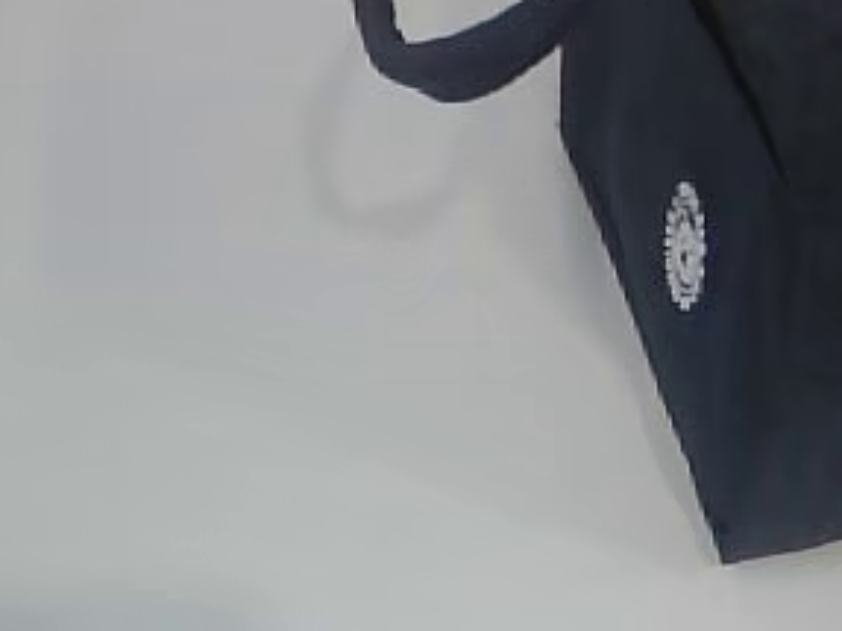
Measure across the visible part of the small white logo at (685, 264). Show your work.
Physical size ≈ 3.7 cm
Edge pixels: (685, 183), (685, 309)
Size in pixels = 309 - 183 = 126 px
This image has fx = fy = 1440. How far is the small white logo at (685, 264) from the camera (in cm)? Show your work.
Distance = focal length * physical size / size in pixels = 1440 * 3.7 / 126 = 42.3 cm
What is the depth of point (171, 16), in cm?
65.8
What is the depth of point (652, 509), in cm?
45.0
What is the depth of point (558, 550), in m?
0.448
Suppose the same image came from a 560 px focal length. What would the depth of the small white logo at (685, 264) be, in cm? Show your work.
Distance = focal length * physical size / size in pixels = 560 * 3.7 / 126 = 16.4 cm
